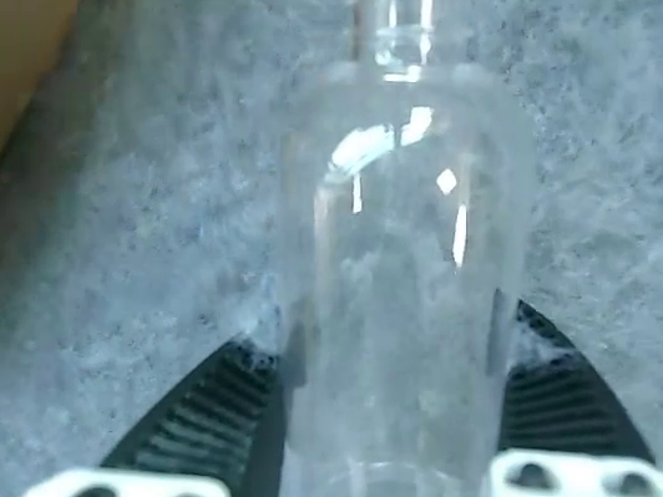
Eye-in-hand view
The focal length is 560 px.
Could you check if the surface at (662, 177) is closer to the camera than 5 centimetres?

Nope

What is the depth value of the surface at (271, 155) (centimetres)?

I'd estimate 15.3 centimetres.

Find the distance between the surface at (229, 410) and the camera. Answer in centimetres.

Close to 9.8 centimetres.

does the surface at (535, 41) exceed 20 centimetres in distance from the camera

Nope

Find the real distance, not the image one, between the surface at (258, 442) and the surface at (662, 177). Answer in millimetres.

About 112 millimetres.

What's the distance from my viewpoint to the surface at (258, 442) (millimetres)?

Its depth is about 94 millimetres.

